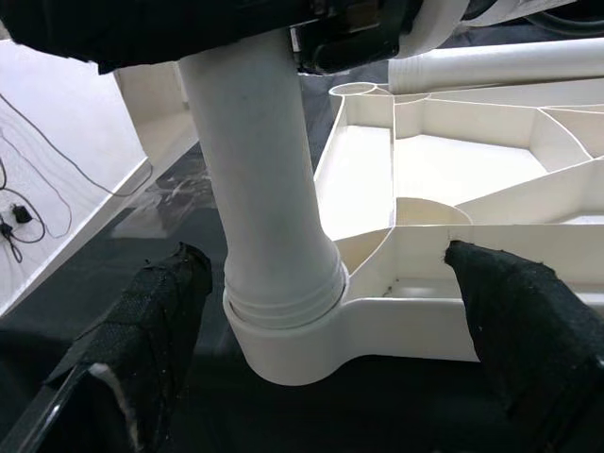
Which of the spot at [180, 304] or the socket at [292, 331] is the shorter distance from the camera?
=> The spot at [180, 304] is the nearer one.
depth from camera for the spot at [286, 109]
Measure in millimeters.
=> 118 mm or so.
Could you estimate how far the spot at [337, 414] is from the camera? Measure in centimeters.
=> About 17.9 cm.
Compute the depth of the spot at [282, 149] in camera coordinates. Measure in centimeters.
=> It's 12.2 cm away.
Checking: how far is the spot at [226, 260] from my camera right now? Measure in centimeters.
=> The camera is 15.8 cm from the spot at [226, 260].
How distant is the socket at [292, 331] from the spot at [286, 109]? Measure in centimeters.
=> About 8.7 cm.
